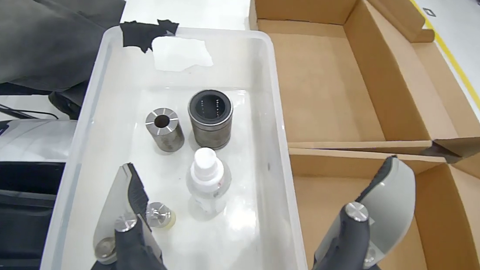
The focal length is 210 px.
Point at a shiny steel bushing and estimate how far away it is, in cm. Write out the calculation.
Location: (162, 122)
Opposite edges: (154, 110), (178, 148)
Span in the image = √((178 - 154)² + (148 - 110)²) = 45 px
Physical span ≈ 5.8 cm
Distance = focal length · physical span / span in the image = 210 · 5.8 / 45 = 27.1 cm
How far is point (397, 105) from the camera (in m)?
0.313
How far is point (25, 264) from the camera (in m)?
0.452
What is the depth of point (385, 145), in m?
0.250
